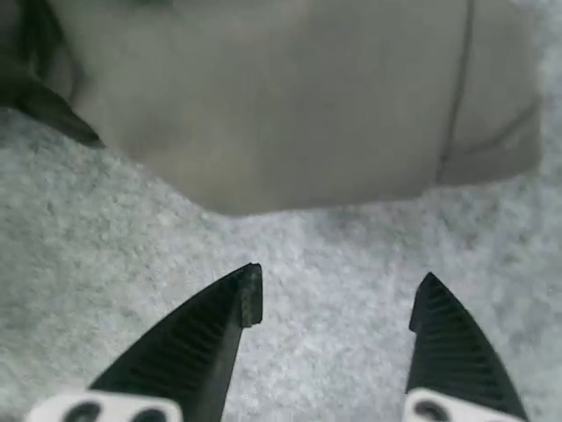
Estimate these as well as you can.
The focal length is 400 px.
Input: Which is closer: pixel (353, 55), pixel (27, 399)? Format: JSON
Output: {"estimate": "pixel (353, 55)"}
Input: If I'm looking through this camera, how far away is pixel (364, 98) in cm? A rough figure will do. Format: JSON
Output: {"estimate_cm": 13}
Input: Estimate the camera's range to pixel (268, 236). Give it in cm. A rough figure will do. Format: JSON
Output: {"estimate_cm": 16}
